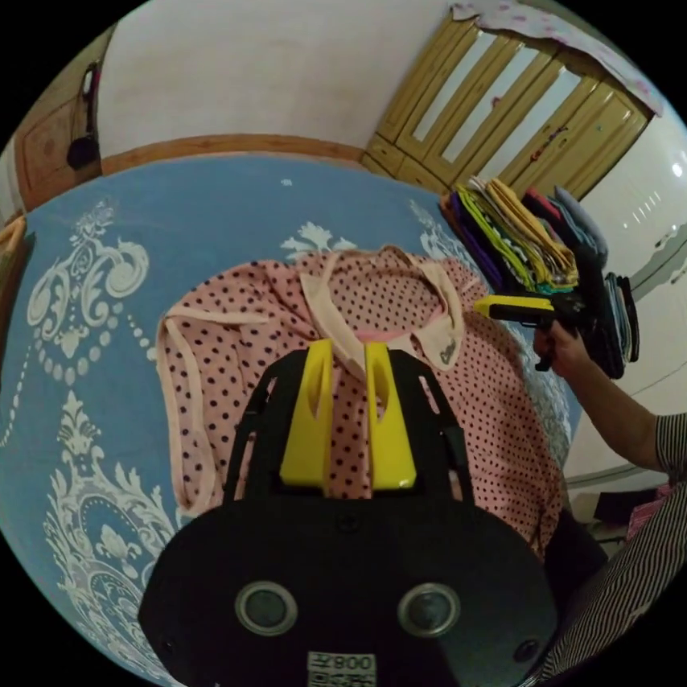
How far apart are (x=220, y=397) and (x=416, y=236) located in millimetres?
575

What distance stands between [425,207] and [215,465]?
88.0 centimetres

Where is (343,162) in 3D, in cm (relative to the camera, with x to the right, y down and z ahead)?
(-1.1, -208.9, 211.3)

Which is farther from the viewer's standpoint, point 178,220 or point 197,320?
point 178,220

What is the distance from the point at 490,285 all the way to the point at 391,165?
2.19 meters

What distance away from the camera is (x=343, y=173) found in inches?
22.30

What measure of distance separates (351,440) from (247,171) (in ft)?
1.96

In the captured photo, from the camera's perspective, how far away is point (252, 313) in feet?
0.89

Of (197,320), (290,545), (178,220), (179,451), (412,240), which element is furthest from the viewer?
(412,240)

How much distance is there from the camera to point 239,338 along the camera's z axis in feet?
0.83

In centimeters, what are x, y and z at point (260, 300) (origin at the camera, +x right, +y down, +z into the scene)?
(-11.2, -5.8, 28.9)

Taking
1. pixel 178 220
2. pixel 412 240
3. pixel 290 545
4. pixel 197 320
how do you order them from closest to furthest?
pixel 290 545, pixel 197 320, pixel 178 220, pixel 412 240

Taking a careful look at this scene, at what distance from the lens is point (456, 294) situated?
0.47m

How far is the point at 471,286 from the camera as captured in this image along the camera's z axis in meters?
0.52

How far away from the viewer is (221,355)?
9.56 inches

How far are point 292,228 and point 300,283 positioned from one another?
14.9cm

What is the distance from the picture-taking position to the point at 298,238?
0.38 meters

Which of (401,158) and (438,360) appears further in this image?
(401,158)

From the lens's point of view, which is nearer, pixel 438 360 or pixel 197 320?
pixel 197 320

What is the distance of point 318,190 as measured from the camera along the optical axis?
474 mm

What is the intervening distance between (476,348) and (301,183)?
0.55 metres

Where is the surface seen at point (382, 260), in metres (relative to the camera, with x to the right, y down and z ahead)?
(0.079, -0.171, 0.439)

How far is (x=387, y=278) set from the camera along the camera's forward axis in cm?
41.2
